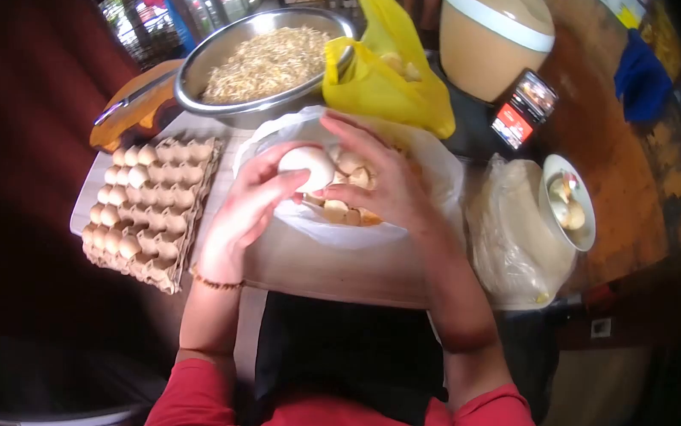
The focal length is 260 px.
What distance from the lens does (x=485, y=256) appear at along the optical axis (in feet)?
1.089

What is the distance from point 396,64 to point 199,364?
587 millimetres

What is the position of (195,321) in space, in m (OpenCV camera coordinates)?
(-0.180, 0.139, 0.274)

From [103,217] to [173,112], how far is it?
1.067ft

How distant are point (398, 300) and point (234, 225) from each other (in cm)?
23.1

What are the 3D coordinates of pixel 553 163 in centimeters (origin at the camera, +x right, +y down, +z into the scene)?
(31.6, -7.0, 28.6)

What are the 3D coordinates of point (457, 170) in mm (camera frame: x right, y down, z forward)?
(170, -60, 348)

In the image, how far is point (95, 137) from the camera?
18.83 inches

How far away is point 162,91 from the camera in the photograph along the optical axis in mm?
522

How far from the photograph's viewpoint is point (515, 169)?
33.0cm

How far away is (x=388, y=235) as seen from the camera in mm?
342

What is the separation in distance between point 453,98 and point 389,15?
0.236m

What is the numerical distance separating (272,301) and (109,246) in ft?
1.268

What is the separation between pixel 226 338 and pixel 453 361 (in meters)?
0.305

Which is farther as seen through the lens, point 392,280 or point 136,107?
point 136,107

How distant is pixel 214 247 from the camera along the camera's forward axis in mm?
252

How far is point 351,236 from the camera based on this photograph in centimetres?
35.2

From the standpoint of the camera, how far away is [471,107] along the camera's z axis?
0.476 metres

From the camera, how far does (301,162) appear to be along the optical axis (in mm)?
248
